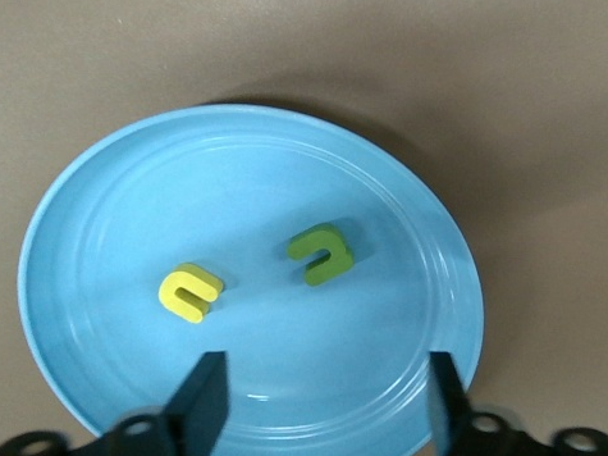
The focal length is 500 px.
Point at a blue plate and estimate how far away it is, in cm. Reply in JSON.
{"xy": [99, 258], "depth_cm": 21.8}
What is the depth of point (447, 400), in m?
0.125
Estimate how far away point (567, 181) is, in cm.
21.1
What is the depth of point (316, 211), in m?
0.212
